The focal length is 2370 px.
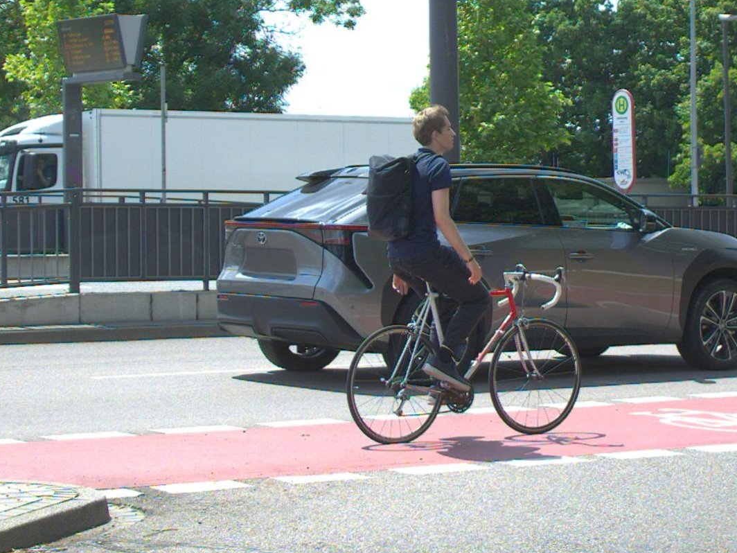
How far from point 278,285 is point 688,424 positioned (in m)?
3.03

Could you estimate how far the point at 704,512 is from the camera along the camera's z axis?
11.1m

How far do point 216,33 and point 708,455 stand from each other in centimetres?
5994

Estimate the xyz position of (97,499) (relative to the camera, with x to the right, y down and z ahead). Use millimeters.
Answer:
(-1218, 996, 10695)

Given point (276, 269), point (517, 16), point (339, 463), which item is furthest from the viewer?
point (517, 16)

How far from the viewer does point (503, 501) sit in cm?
1144

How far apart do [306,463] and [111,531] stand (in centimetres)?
267

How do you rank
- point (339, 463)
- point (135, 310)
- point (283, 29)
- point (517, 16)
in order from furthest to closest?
point (283, 29) > point (517, 16) > point (135, 310) > point (339, 463)

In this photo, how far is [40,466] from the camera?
12608 millimetres

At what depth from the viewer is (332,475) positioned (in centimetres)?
1235

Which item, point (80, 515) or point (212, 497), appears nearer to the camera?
point (80, 515)

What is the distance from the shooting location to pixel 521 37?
63.5 metres

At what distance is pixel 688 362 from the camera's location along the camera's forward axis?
60.0 feet

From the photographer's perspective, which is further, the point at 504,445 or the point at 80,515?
the point at 504,445

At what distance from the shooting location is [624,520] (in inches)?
427

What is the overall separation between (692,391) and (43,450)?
5.68 meters

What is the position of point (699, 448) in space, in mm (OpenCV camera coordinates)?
(1911, 983, 13695)

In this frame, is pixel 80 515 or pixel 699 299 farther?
pixel 699 299

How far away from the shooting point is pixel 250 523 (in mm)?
10761

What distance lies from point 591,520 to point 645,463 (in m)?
2.13

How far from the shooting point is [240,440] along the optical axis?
13.8 meters

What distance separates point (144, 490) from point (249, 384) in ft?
18.8

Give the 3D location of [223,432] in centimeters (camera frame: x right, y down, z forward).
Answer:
(-87, 92, 1415)
